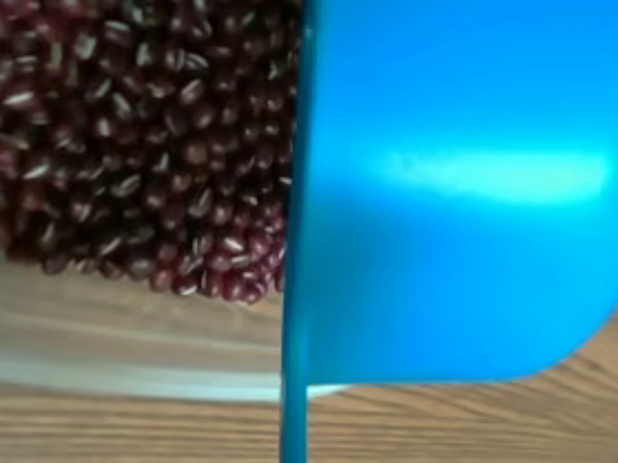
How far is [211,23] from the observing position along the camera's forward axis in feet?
0.50

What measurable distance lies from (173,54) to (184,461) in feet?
0.60

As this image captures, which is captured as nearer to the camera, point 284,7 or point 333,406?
point 284,7

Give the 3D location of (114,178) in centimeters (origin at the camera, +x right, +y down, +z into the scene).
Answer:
(-4.1, -1.1, 15.4)

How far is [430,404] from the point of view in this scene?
14.01 inches

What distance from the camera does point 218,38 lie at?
0.15m

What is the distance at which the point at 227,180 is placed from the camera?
168mm

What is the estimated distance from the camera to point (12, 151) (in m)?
0.14

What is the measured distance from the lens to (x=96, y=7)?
13.8 centimetres

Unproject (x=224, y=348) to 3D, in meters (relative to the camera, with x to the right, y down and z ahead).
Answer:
(-0.031, 0.043, 0.261)

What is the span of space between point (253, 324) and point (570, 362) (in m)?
0.23

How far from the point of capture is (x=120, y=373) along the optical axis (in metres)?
0.24

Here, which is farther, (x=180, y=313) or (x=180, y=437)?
(x=180, y=437)

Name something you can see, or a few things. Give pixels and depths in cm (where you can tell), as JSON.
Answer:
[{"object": "beans", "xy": [52, 67], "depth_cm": 13.7}, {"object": "blue scoop", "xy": [481, 131]}]

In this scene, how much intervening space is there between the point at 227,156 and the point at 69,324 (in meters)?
0.09

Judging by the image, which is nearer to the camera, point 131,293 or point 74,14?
point 74,14

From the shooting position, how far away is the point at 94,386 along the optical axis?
0.779ft

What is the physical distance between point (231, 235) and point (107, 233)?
0.03 m
